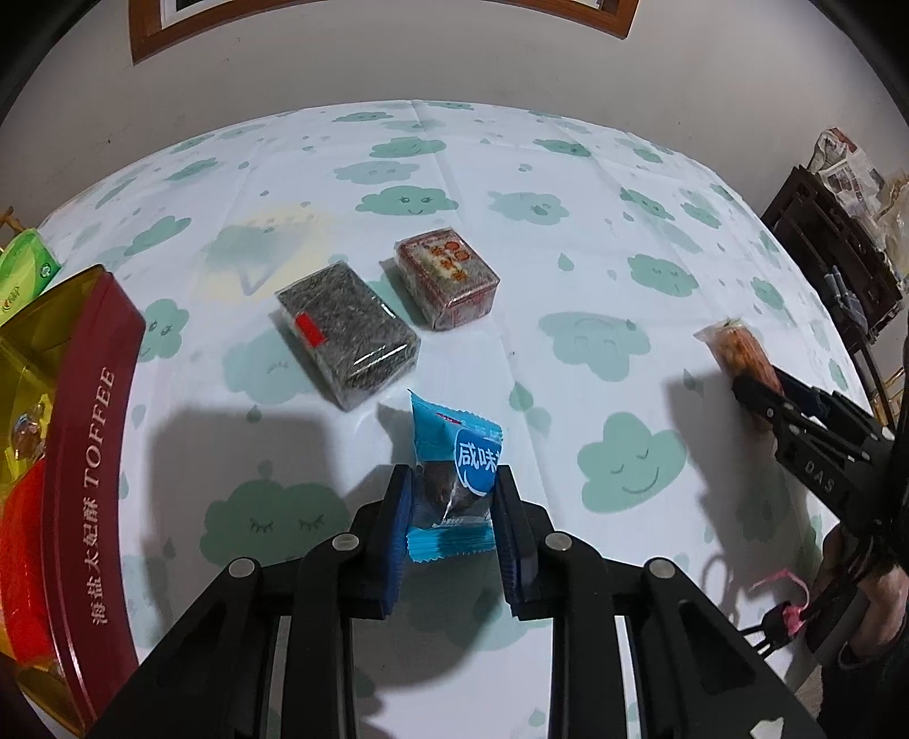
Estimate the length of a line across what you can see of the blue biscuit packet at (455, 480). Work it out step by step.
Actual span ~ 4.7 cm
Edge pixels: (453, 554), (457, 410)
Span in the image = sqrt((457 - 453)**2 + (554 - 410)**2) = 144 px
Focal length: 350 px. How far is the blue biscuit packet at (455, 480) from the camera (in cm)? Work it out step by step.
Distance from the camera = focal length * actual span / span in the image = 350 * 4.7 / 144 = 11.4 cm
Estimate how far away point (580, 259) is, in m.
0.207
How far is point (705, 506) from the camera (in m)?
0.136
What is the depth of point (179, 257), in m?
0.174
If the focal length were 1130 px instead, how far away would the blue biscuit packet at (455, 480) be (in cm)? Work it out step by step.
Distance from the camera = focal length * actual span / span in the image = 1130 * 4.7 / 144 = 36.9 cm
